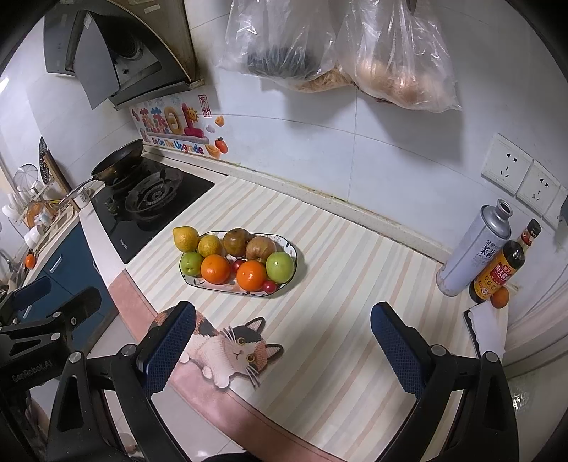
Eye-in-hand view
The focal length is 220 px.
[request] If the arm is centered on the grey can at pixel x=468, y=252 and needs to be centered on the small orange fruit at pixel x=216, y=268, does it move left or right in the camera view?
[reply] Left.
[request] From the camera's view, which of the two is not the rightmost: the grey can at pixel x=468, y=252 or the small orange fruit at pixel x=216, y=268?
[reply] The small orange fruit.
